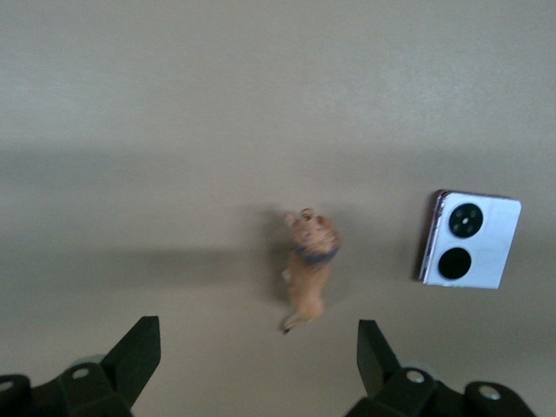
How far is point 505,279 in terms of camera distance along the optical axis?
1.065 feet

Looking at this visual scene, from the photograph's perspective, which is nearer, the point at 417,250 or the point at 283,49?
the point at 283,49

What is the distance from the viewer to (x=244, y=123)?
26.6 centimetres

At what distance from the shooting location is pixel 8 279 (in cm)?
27.6

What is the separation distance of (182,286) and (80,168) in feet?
0.411

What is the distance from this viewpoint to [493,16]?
0.267 meters

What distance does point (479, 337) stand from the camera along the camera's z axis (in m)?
0.336

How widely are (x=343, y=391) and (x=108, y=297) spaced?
240mm

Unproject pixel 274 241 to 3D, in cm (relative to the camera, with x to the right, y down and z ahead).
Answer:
(-0.6, 2.6, 29.1)

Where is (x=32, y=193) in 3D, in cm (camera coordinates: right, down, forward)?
(-19.5, -1.5, 26.2)

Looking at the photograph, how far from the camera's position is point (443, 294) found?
0.321 meters

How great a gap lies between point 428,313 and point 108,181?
31.1 centimetres

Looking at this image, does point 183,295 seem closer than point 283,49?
No

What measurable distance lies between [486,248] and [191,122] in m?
0.274

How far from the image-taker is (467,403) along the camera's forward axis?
0.315ft

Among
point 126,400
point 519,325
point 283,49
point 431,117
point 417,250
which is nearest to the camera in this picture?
point 126,400

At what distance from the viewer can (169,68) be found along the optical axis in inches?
9.89
